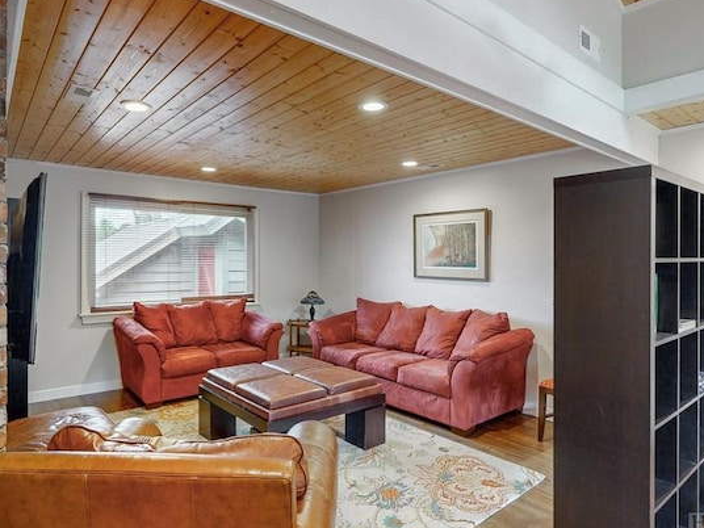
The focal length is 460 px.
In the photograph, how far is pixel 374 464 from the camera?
10.4ft

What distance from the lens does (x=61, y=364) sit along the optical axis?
4683 millimetres

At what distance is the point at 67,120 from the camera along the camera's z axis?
3.06 m

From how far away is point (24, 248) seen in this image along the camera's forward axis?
197 centimetres

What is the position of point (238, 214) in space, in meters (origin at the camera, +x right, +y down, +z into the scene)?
(-1.45, -0.63, 5.92)

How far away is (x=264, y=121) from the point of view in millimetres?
3067

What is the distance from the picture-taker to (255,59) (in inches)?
83.3

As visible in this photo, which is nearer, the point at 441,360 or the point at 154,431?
the point at 154,431

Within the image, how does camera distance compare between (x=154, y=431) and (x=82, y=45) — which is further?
(x=154, y=431)

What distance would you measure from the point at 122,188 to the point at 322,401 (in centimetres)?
342

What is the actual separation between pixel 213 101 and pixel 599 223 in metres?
2.12

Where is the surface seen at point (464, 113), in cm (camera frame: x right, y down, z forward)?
(70, -94, 291)

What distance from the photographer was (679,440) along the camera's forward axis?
92.0 inches

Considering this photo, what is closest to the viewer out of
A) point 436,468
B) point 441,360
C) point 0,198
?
point 0,198

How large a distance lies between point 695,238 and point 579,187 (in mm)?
839

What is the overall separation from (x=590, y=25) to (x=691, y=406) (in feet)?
7.20

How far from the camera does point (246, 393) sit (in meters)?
3.18

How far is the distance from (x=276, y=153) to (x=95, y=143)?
1433mm

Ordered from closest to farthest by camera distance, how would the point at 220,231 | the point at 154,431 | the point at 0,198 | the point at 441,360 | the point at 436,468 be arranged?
the point at 0,198
the point at 154,431
the point at 436,468
the point at 441,360
the point at 220,231

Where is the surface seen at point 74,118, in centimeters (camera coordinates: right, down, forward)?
(-181, -95, 303)

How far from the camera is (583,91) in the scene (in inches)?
104

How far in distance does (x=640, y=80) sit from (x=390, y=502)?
10.00 ft

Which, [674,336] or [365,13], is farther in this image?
[674,336]
